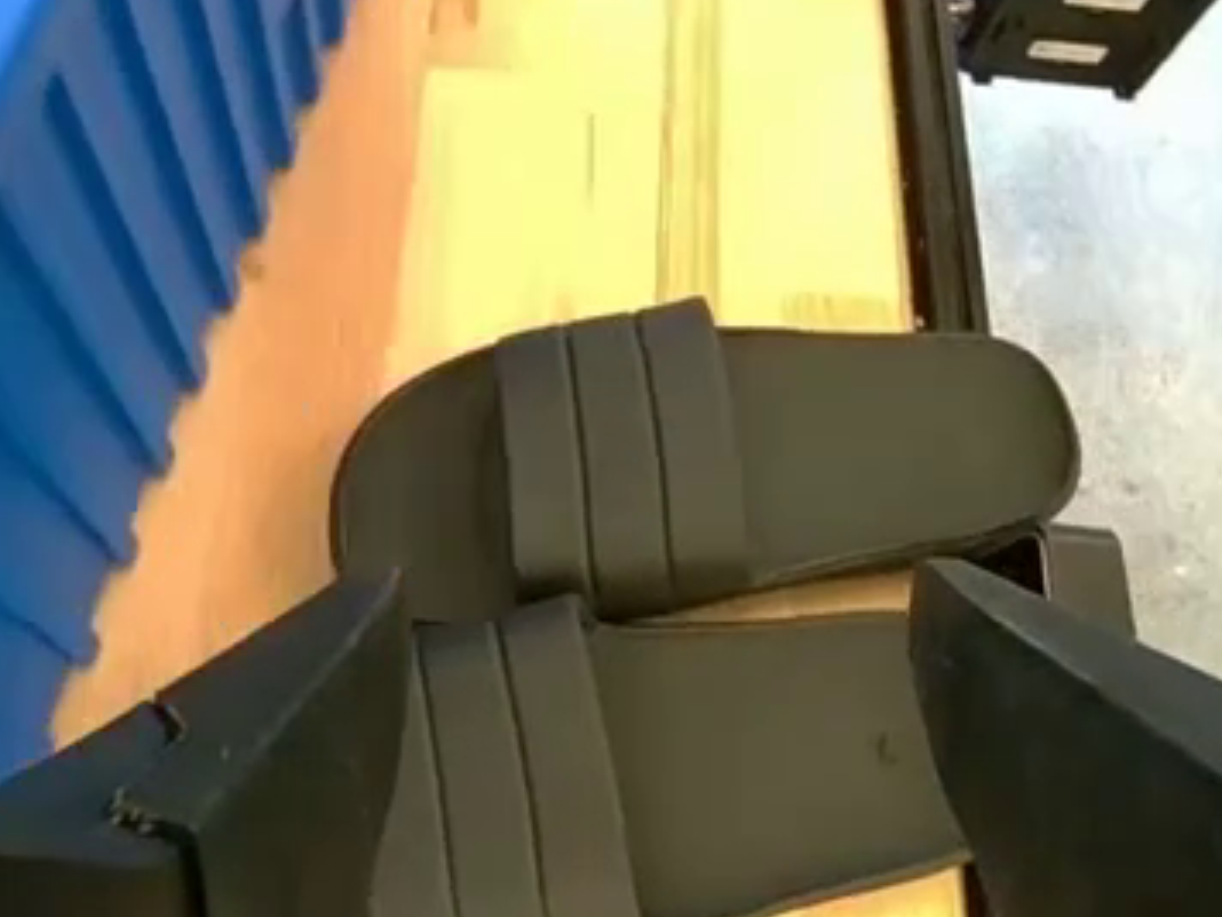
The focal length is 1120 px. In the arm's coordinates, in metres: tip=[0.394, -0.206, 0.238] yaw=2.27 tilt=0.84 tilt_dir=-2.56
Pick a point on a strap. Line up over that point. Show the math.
Strap: at (502, 898)
Spot straight below the gripper: (486, 851)
Gap right in the picture ≈ 0.004 m
Gap up in the picture ≈ -0.010 m
Picture right, in the arm's axes = (cos(yaw), sin(yaw)) = (cos(2.27), sin(2.27)) = (-0.644, 0.765)
Picture up, in the arm's axes = (-sin(yaw), cos(yaw)) = (-0.765, -0.644)
Move = gap right × picture right + gap up × picture up = 0.004 × (-0.644, 0.765) + (-0.010) × (-0.765, -0.644) = (0.005, 0.010) m
Target = tip + move = (0.394, -0.206) + (0.005, 0.010) = (0.399, -0.196) m
Length of the move = √(0.005² + 0.010²) = 0.011 m
Lined up to begin with (within 0.02 m)? 0.011 < 0.02, so yes
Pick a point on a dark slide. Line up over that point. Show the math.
Dark slide: at (647, 461)
Spot straight below the gripper: (486, 851)
Gap right in the picture ≈ 0.044 m
Gap up in the picture ≈ 0.105 m
Picture right, in the arm's axes = (cos(yaw), sin(yaw)) = (cos(2.27), sin(2.27)) = (-0.644, 0.765)
Picture up, in the arm's axes = (-sin(yaw), cos(yaw)) = (-0.765, -0.644)
Move = gap right × picture right + gap up × picture up = 0.044 × (-0.644, 0.765) + 0.105 × (-0.765, -0.644) = (-0.109, -0.034) m
Target = tip + move = (0.394, -0.206) + (-0.109, -0.034) = (0.285, -0.240) m
Length of the move = √((-0.109)² + (-0.034)²) = 0.114 m
Lined up to begin with (within 0.02 m)? 0.114 ≥ 0.02, so no
